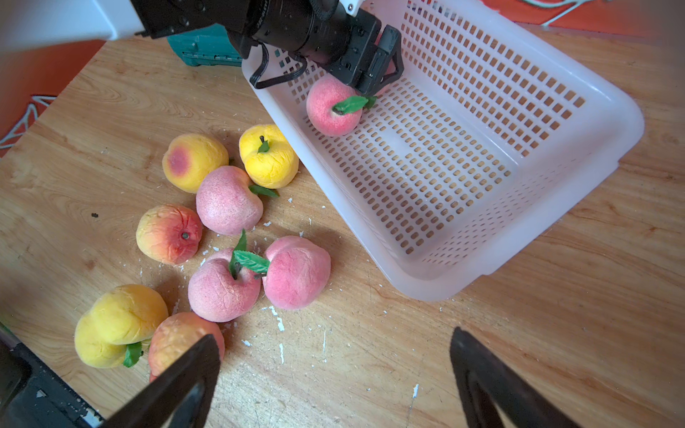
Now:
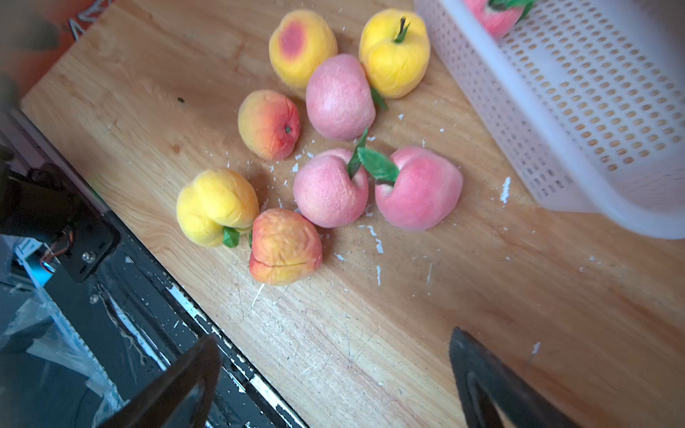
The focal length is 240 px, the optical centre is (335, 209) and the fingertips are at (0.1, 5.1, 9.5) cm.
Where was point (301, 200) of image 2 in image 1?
[192, 306]
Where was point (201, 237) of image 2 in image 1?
[99, 362]
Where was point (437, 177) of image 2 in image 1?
[295, 267]
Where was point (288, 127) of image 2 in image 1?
[185, 233]
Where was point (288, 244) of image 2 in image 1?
[180, 352]
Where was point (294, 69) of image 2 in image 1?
[185, 182]
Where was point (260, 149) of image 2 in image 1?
[160, 259]
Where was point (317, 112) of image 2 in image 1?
[205, 219]
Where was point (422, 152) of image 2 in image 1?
[289, 243]
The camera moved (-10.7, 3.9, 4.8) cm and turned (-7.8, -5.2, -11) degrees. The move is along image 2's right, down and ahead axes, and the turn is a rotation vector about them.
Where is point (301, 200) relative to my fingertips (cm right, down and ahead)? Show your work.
In image 1: (192, 306)
Lens distortion: small
With the camera's turn undone = (192, 306) rotated by (7.8, 5.2, 11) degrees = (213, 242)
Disparity in x = 213 - 301 = -88 px
Pixels from centre = 213 - 335 = -122 px
Depth = (focal length * move right - pixels from centre * move ahead) / disparity = (240 * (-10.7) - (-122) * 4.8) / (-88) = (-2568 - (-585.6)) / (-88) = -1982.4 / (-88) = 22.5 cm
Right of the camera = (x - centre x) * depth / focal length = (301 - 335) * 22.5 / 240 = -3.2 cm
Down from the camera = (y - centre y) * depth / focal length = (200 - 209) * 22.5 / 240 = -0.8 cm
Offset = (right, down, depth) - fingertips = (-3.2, -0.8, 22.5) - (0.1, 5.1, 9.5) = (-3.3, -5.9, 13.0) cm
Between the fingers? no
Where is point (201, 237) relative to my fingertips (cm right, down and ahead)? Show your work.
In image 1: (99, 362)
Lens distortion: small
With the camera's turn undone = (99, 362) rotated by (7.8, 5.2, 11) degrees = (132, 272)
Disparity in x = 132 - 201 = -69 px
Pixels from centre = 132 - 335 = -203 px
Depth = (focal length * move right - pixels from centre * move ahead) / disparity = (240 * (-10.7) - (-203) * 4.8) / (-69) = (-2568 - (-974.4)) / (-69) = -1593.6 / (-69) = 23.1 cm
Right of the camera ≈ -12.9 cm
Down from the camera ≈ 2.5 cm
Offset = (right, down, depth) - fingertips = (-12.9, 2.5, 23.1) - (0.1, 5.1, 9.5) = (-13.0, -2.6, 13.6) cm
Between the fingers? no
